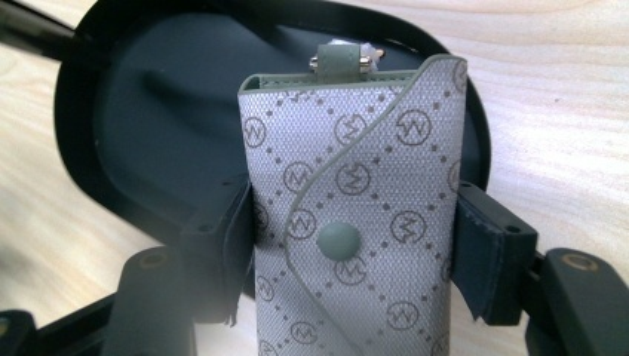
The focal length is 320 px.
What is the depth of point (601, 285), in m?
0.057
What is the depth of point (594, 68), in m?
0.138
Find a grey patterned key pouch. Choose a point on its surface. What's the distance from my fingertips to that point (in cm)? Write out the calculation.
Where the fingertips would meet: pixel (339, 196), depth ≈ 11.2 cm
Grey patterned key pouch: pixel (352, 134), depth ≈ 7.4 cm
Ahead = object depth - fingertip depth = 7.4 - 11.2 = -3.8 cm
Right of the fingertips ≈ 0.0 cm
Down from the fingertips ≈ -1.7 cm
Total distance = √(ahead² + right² + down²) = √((-3.8)² + 0.0² + (-1.7)²) = 4.2 cm
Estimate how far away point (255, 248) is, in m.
0.089
